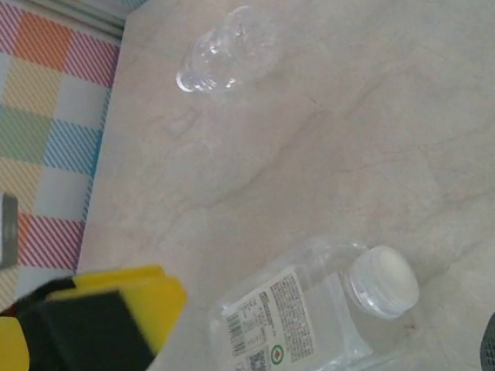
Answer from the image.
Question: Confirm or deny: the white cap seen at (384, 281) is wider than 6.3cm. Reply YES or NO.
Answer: NO.

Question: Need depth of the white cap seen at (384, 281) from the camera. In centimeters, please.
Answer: Somewhere near 26.7cm.

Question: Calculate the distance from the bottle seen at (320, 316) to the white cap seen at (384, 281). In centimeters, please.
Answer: 4.6cm or so.

